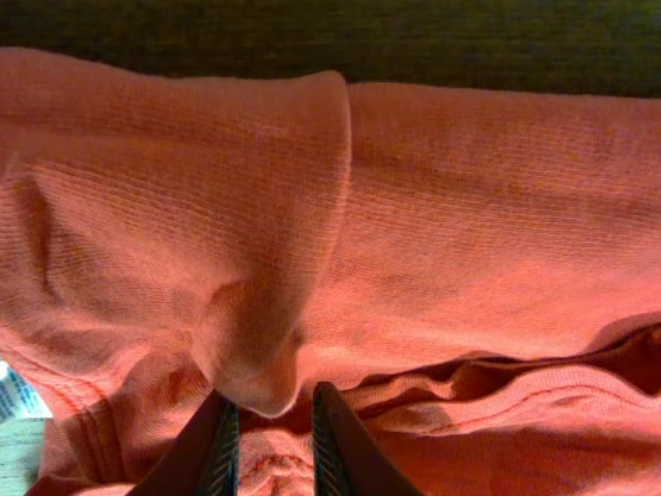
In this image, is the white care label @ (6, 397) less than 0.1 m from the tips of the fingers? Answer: yep
